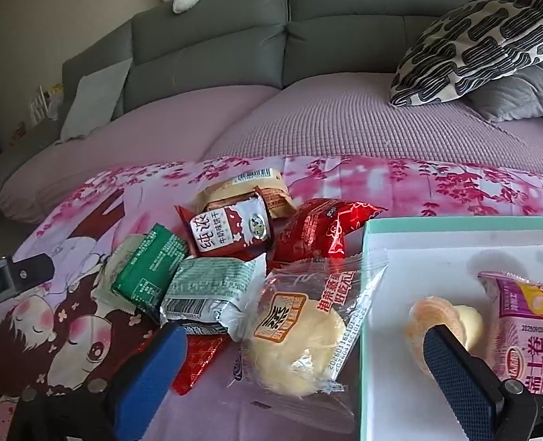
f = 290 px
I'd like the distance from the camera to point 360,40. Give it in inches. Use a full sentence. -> From the look of it, point 360,40 is 28.5 in from the camera.
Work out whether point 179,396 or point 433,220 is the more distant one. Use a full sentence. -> Of point 179,396 and point 433,220, the one with the larger depth is point 433,220.
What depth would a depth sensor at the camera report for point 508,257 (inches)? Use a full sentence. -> The z-distance from the camera to point 508,257 is 6.8 in.
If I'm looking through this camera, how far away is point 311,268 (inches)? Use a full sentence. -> From where the picture was taken, point 311,268 is about 6.5 in away.
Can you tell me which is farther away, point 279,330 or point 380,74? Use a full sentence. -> Between point 279,330 and point 380,74, the object deeper in the scene is point 380,74.
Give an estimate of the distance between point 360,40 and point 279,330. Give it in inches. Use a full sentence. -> A straight line from point 360,40 to point 279,330 would be 35.1 in long.
